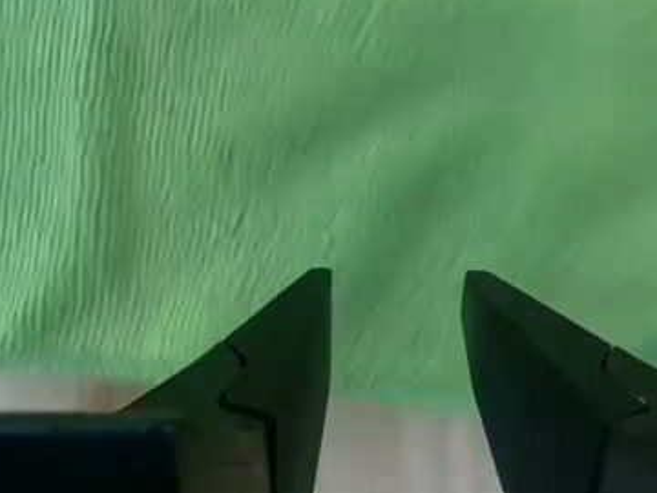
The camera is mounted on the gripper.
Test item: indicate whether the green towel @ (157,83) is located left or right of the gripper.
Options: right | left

left

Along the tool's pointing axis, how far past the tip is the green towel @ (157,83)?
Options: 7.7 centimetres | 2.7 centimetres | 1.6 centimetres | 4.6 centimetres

4.6 centimetres

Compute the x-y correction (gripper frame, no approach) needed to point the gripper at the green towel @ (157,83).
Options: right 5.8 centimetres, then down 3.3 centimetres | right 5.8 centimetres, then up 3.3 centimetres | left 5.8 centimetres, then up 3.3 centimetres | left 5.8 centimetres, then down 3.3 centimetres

left 5.8 centimetres, then up 3.3 centimetres

